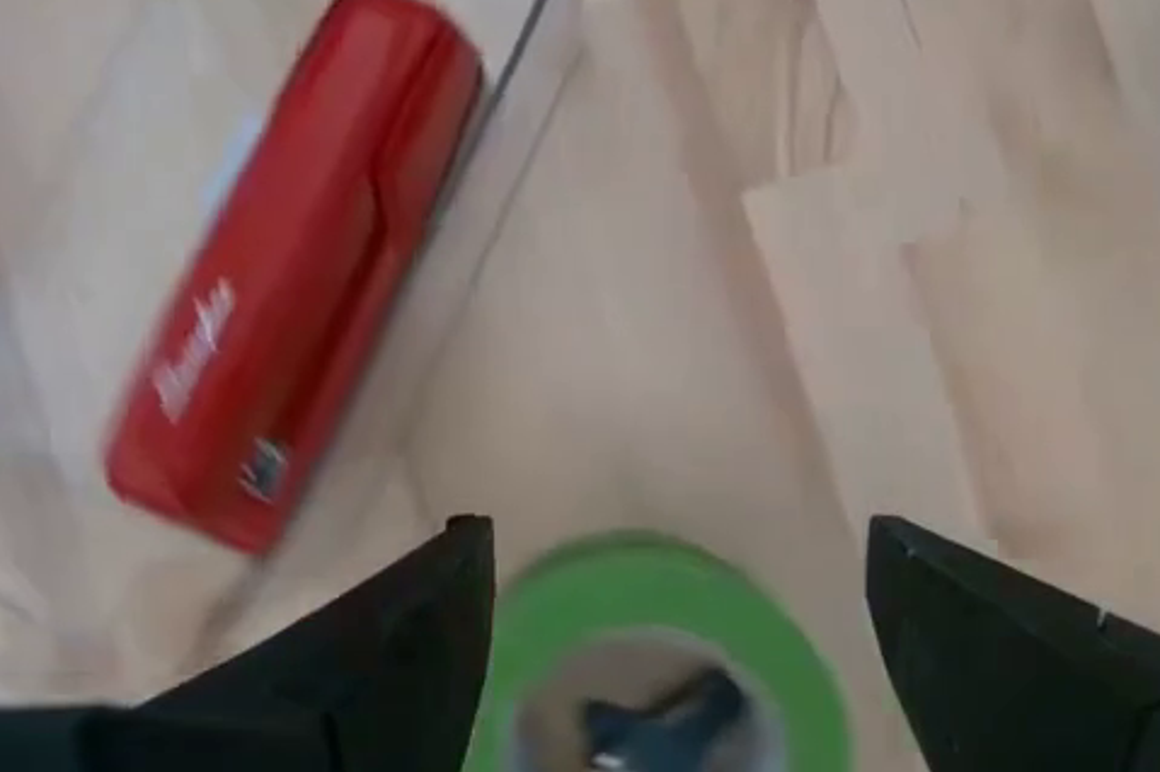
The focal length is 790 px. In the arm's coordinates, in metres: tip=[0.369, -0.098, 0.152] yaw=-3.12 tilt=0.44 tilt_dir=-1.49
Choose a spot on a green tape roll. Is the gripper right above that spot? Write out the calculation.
Green tape roll: at (647, 681)
Going straight down, the gripper lands at: (661, 519)
Error right in the image ~ -0.004 m
Error up in the image ~ -0.055 m
Image right, in the arm's axes = (cos(yaw), sin(yaw)) = (cos(-3.12), sin(-3.12)) = (-1.000, -0.022)
Image up, in the arm's axes = (-sin(yaw), cos(yaw)) = (0.022, -1.000)
Move = error right * image right + error up * image up = -0.004 * (-1.000, -0.022) + (-0.055) * (0.022, -1.000) = (0.003, 0.055) m
New position = tip + move = (0.369, -0.098) + (0.003, 0.055) = (0.372, -0.043) m
Length of the move = sqrt(0.003**2 + 0.055**2) = 0.055 m
Lined up (within 0.02 m)? 0.055 >= 0.02, so no
